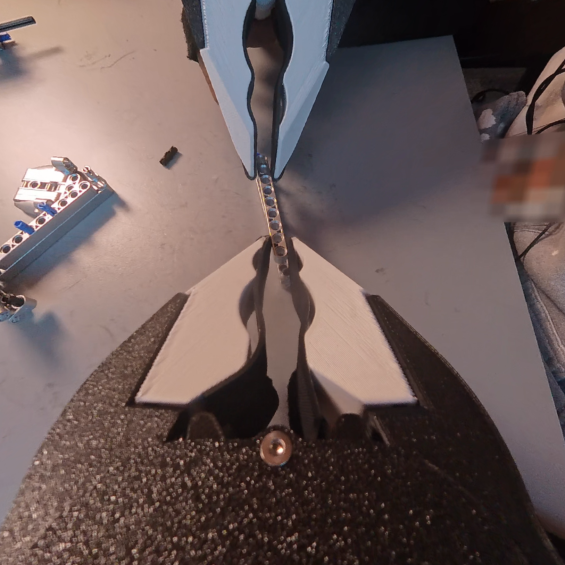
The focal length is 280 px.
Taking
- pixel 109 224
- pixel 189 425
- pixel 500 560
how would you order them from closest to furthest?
pixel 500 560
pixel 189 425
pixel 109 224

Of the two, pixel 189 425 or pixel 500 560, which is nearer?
pixel 500 560

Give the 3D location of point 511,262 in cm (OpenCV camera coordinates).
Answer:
(15.1, -1.4, 18.5)

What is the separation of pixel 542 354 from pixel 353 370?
0.655ft

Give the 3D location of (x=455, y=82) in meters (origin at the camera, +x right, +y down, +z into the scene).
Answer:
(0.144, -0.167, 0.227)

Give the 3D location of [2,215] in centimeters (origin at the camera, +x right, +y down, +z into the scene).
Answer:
(-18.7, -4.5, 18.4)

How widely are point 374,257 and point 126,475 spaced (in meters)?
0.167

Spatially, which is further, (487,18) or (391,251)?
(487,18)

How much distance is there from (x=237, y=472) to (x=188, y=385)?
0.081ft

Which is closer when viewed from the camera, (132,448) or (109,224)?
(132,448)

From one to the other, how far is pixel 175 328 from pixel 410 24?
31.1cm

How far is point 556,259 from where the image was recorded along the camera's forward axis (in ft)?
0.535

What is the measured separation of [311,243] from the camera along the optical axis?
18.5 centimetres

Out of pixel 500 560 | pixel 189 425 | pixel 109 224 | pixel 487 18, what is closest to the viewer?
pixel 500 560

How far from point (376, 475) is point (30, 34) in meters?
0.385

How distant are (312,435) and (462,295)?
4.92 inches

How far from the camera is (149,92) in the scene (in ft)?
0.711

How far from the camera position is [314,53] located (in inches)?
5.43

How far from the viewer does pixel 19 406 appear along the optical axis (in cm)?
15.4

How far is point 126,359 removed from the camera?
74 mm

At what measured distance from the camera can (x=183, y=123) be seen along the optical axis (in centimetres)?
20.9

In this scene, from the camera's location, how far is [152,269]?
0.177m

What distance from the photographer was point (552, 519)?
14.7 centimetres
